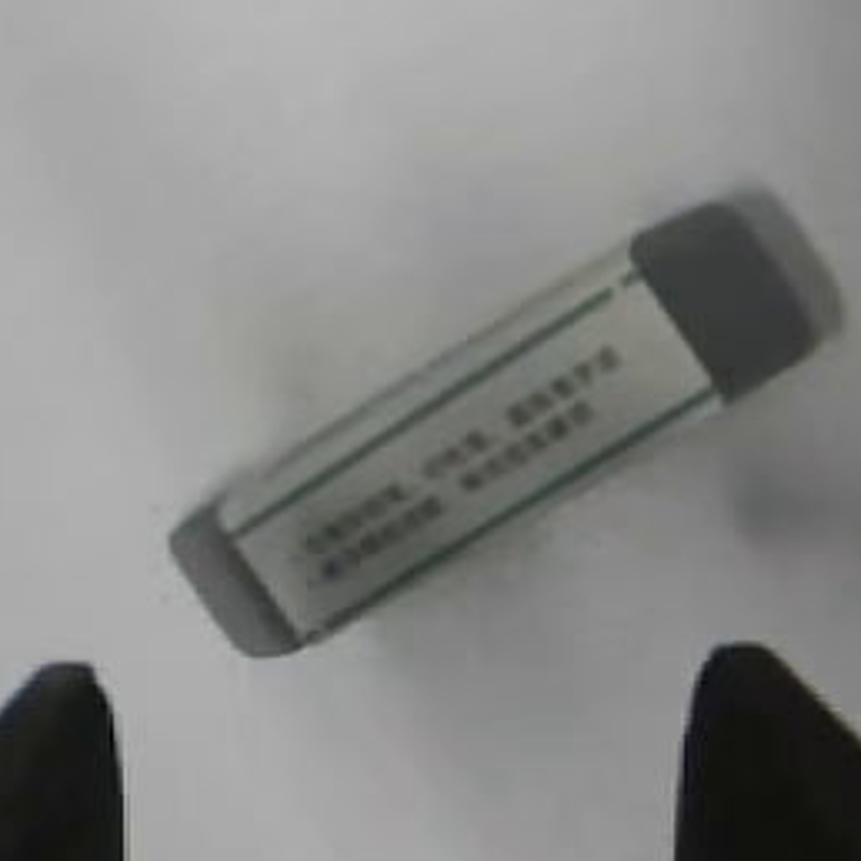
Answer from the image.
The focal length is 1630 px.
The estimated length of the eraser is 6.6 cm.
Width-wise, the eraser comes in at 1.6 cm.
